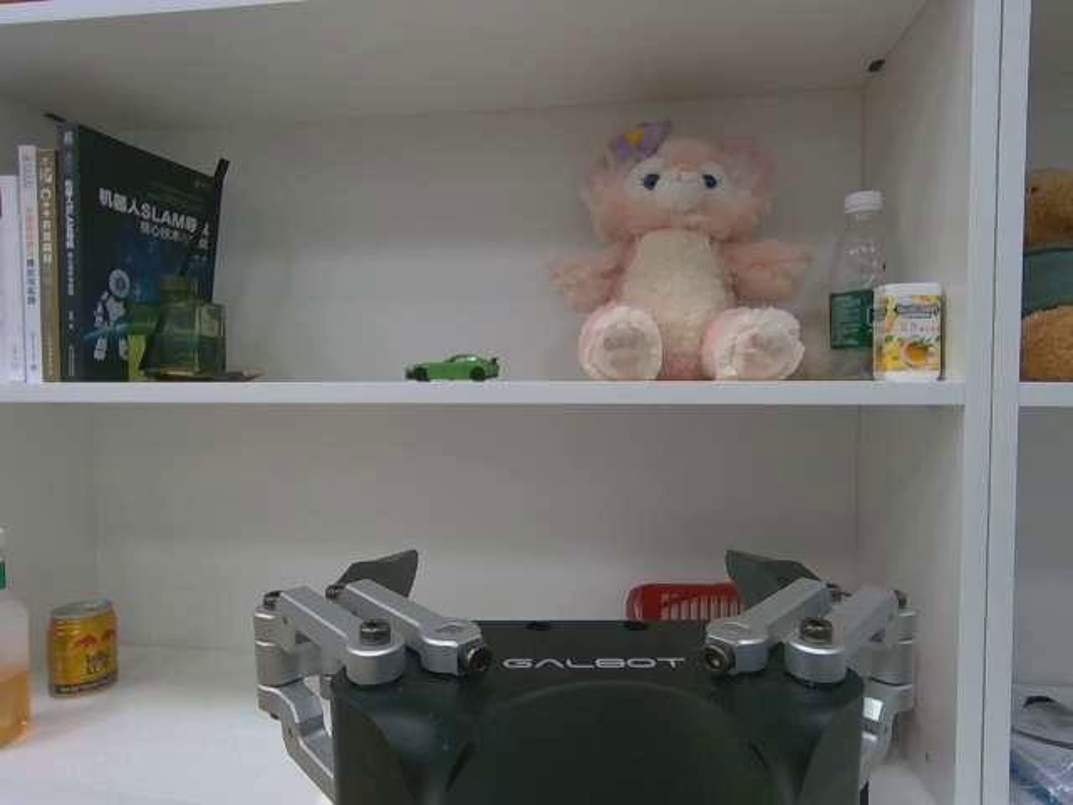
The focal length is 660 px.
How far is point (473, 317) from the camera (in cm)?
78.8
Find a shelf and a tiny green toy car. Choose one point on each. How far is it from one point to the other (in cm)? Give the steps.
Shelf: pixel (503, 393), depth: about 54.4 cm
Tiny green toy car: pixel (453, 368), depth: about 56.9 cm
Gap in the image plane: about 5.0 cm
Depth gap = 56.9 - 54.4 = 2.5 cm
Total distance = sqrt(gap in the image plane^2 + depth gap^2) = sqrt(5.0^2 + 2.5^2) = 5.6 cm
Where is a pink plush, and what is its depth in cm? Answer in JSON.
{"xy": [679, 252], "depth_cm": 62.7}
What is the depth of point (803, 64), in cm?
66.7
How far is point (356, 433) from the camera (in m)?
0.815
